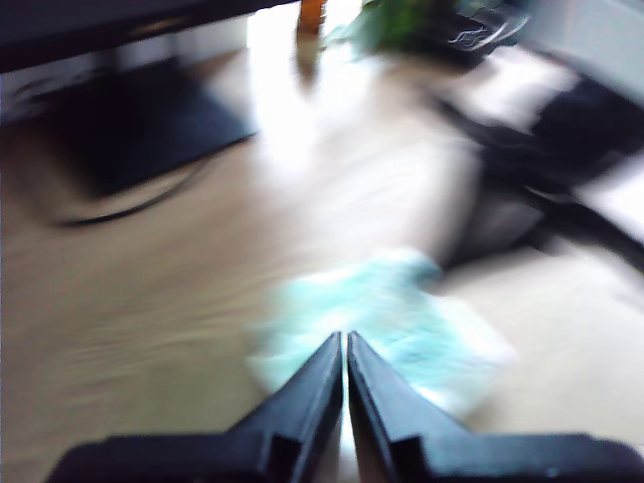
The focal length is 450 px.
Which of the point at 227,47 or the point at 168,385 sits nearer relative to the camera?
the point at 168,385

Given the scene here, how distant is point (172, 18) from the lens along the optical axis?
387 millimetres

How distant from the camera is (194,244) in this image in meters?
0.375

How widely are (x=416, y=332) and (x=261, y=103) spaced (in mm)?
330

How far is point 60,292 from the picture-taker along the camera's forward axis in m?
0.329

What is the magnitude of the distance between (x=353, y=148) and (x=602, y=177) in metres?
0.310

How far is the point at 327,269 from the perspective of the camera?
375mm

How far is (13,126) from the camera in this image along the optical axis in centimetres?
44.5

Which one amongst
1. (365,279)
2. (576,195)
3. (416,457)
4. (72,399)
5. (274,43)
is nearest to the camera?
(416,457)

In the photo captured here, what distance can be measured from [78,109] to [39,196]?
12.1 cm

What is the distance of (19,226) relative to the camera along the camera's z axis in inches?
14.36

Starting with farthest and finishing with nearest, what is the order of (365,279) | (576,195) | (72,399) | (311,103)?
(311,103) > (365,279) > (72,399) > (576,195)

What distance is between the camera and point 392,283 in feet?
1.224

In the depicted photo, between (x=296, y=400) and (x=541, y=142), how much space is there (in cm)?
18.2

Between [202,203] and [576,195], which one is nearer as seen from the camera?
[576,195]

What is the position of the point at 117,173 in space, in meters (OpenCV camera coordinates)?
(-0.189, -0.066, 0.409)

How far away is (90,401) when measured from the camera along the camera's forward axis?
0.280 m

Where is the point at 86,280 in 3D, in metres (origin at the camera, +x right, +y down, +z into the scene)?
(-0.180, 0.025, 0.339)

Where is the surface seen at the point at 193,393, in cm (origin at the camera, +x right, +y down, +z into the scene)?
(-8.6, 9.4, 29.1)

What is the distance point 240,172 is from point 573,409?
33.9 cm

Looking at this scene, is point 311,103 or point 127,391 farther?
point 311,103

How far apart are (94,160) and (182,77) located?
6.55 inches

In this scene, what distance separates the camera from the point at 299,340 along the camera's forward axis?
326mm
